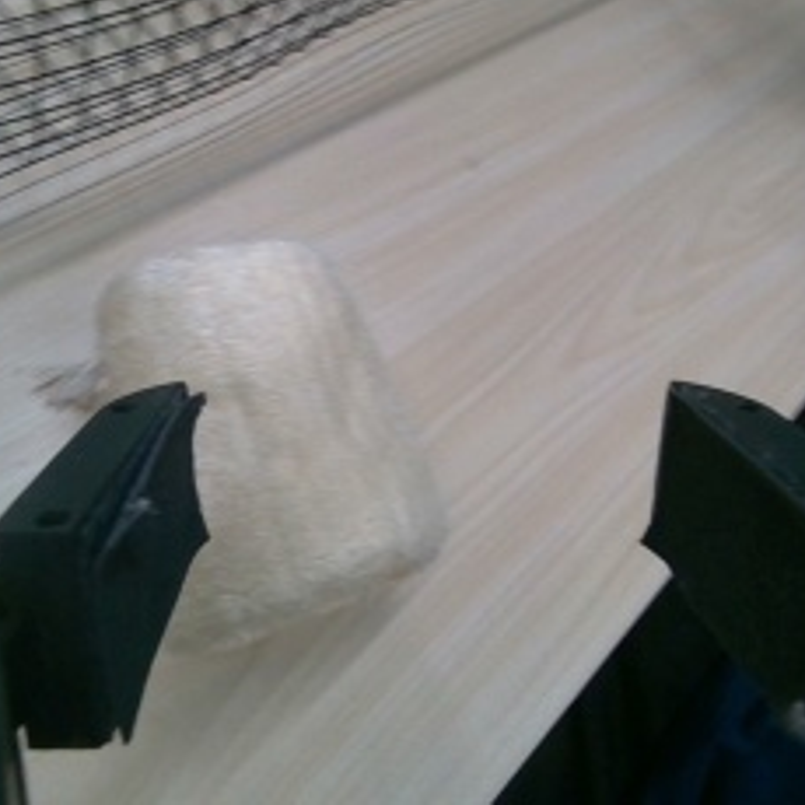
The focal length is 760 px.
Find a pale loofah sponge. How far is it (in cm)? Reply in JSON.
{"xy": [225, 316], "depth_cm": 15.3}
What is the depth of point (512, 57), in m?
0.311
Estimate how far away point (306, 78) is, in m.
0.264
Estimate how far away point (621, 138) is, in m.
0.317
